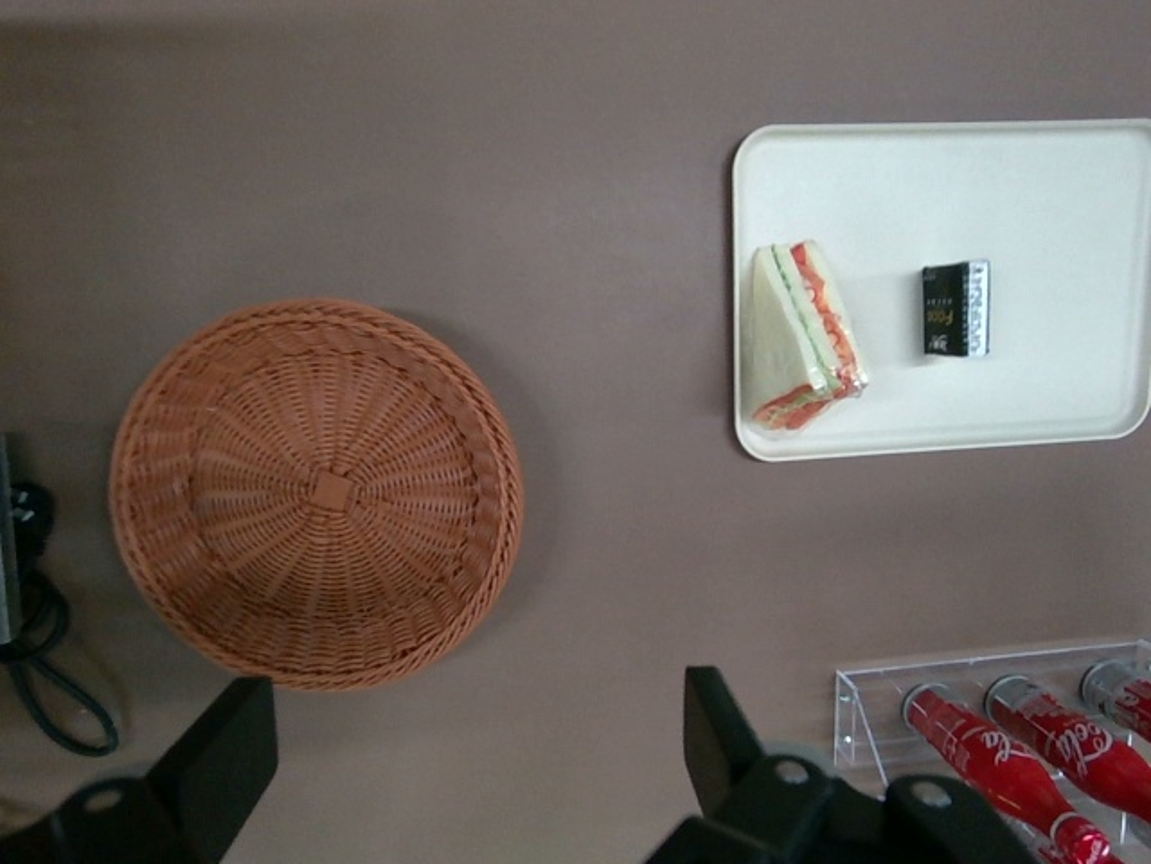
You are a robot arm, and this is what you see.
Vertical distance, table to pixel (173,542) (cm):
3.3
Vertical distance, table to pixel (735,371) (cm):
0.0
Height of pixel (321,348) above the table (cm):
2.3
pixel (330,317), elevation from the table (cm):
5.7
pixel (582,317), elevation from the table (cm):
0.0
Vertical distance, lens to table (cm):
56.3
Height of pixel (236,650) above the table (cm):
4.9
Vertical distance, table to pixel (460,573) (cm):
2.8
